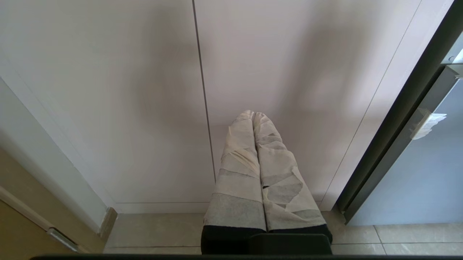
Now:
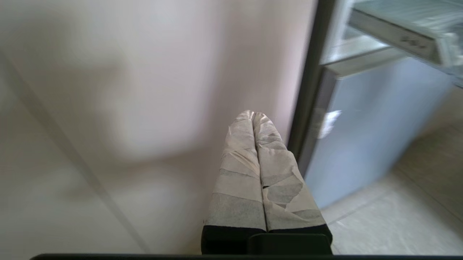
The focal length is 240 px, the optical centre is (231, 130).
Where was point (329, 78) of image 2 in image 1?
[448, 78]
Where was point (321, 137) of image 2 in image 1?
[414, 138]
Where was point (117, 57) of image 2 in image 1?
[270, 16]
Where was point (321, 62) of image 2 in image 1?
[445, 60]
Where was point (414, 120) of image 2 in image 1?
out of view
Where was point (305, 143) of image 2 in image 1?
[393, 143]
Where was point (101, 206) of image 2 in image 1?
[207, 136]
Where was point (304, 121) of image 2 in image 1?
[401, 119]
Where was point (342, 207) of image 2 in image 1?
[413, 234]
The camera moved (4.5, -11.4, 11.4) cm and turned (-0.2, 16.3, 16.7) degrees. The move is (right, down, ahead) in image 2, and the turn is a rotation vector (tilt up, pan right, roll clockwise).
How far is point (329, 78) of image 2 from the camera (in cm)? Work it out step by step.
Match in image 1: (448, 78)
Lens distortion: small
Corrected for the turn = (448, 78) rotated by (0.2, -16.3, -16.7) degrees = (329, 45)
Shift in y = 45 − 78 = -33 px
Pixels from centre = 45 − 130 = -85 px
Depth = (focal length × move down − pixels from centre × move ahead) / shift = (240 × (-11.4) − (-85) × 11.4) / (-33) = (-2736 − (-969)) / (-33) = -1767 / (-33) = 53.5 cm
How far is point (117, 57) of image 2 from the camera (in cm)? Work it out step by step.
Match in image 1: (270, 16)
Lens distortion: small
Corrected for the turn = (270, 16) rotated by (0.2, -16.3, -16.7) degrees = (167, 17)
Shift in x = 167 − 117 = 50 px
Pixels from centre = 167 − 231 = -64 px
Depth = (focal length × move right − pixels from centre × move ahead) / shift = (240 × 4.5 − (-64) × 11.4) / 50 = (1080 − (-729.6)) / 50 = 1809.6 / 50 = 36.2 cm
